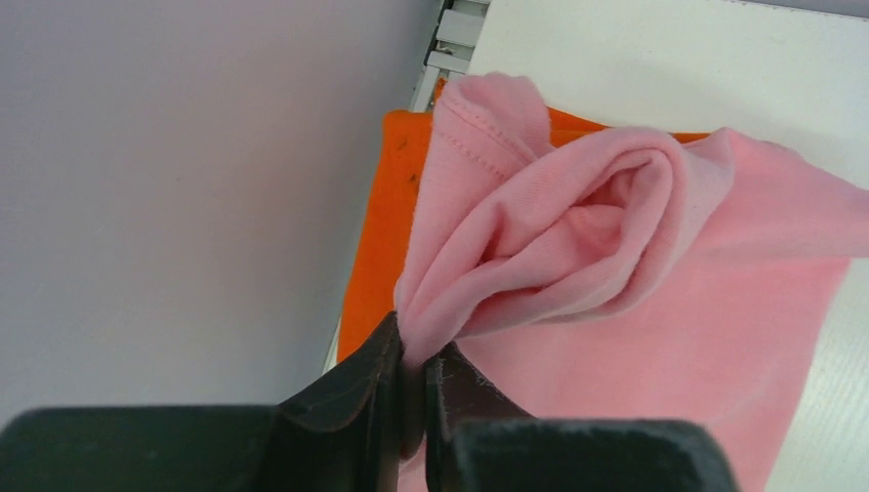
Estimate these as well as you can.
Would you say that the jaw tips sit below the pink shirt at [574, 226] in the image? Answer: Yes.
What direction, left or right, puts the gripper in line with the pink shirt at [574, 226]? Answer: Right for the pink shirt at [574, 226].
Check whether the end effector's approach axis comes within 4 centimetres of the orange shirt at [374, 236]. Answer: no
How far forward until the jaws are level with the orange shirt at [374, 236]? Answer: The orange shirt at [374, 236] is 4.1 inches ahead.
